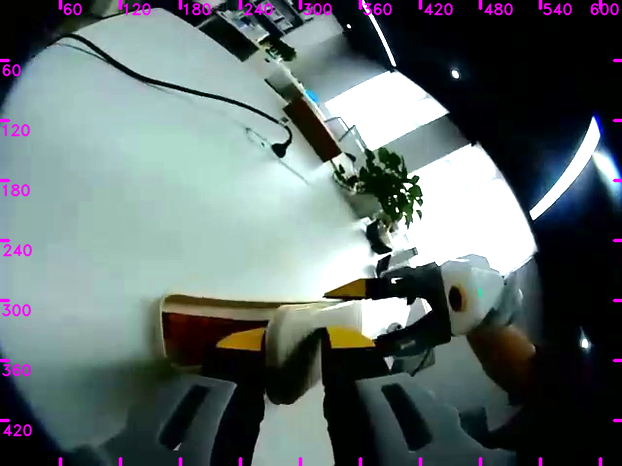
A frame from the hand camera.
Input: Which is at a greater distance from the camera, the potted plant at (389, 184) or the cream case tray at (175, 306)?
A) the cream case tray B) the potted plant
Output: B
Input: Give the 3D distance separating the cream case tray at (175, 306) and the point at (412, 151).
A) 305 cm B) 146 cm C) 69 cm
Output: A
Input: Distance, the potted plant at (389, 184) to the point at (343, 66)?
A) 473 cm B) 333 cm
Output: A
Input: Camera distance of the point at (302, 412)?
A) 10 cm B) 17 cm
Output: B
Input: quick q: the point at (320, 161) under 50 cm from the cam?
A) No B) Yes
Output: A
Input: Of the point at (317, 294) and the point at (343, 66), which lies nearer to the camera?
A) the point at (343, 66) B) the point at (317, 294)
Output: B
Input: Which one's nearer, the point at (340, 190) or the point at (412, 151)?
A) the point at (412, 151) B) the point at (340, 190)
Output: B
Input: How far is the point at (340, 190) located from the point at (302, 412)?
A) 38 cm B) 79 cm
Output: B
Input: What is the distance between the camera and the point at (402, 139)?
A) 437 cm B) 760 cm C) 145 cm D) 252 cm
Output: D
